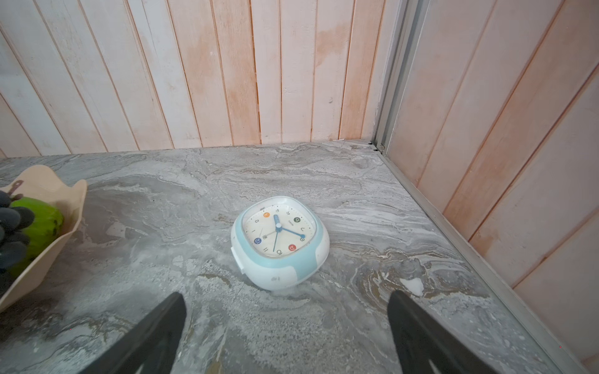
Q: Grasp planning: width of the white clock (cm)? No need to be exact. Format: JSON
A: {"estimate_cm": 10}
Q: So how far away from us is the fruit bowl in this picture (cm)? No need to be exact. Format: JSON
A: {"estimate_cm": 27}
